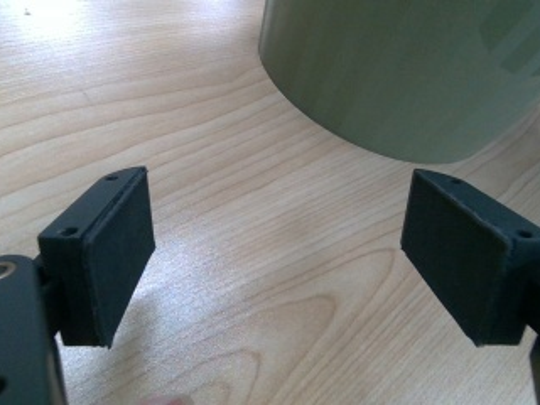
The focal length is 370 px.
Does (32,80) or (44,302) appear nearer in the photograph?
(44,302)

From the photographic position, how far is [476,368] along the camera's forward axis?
0.139 m

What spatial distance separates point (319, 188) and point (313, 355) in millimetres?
76

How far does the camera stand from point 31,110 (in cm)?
15.4

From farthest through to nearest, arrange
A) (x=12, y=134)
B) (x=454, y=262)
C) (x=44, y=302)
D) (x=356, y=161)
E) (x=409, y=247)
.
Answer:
(x=356, y=161)
(x=12, y=134)
(x=409, y=247)
(x=454, y=262)
(x=44, y=302)

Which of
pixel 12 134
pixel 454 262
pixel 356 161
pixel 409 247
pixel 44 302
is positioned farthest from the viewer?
pixel 356 161

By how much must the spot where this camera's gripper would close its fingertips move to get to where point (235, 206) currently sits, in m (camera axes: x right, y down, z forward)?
(-0.016, 0.006, 0.046)

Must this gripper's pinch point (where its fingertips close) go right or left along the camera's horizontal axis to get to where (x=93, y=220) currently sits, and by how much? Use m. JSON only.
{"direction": "left", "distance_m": 0.037}

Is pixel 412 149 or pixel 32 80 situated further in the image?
pixel 412 149

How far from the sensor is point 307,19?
0.558 ft

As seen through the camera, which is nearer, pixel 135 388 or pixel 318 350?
pixel 135 388

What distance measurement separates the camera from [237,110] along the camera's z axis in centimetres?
18.8

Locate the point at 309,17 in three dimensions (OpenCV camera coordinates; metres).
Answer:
(0.018, -0.085, 0.169)

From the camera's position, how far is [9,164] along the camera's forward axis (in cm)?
13.7

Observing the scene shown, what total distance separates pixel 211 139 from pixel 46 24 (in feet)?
0.370

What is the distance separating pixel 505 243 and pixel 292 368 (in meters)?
0.078

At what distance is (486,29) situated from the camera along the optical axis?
0.455ft

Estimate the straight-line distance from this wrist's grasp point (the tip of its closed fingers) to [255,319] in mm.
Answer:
50

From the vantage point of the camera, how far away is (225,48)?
21.8 cm

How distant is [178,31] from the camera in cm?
21.6

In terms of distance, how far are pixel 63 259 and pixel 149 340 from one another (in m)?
0.058

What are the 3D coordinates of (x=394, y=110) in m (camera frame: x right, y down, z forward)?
(0.059, -0.043, 0.175)

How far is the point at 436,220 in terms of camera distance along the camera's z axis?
0.096 m

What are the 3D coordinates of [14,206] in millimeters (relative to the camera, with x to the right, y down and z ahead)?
(-92, 2, 128)

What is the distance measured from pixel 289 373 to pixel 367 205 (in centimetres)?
8.6

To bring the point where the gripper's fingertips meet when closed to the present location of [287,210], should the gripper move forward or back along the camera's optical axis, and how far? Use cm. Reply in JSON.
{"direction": "forward", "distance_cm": 5.2}

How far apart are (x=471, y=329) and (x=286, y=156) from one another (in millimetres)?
114
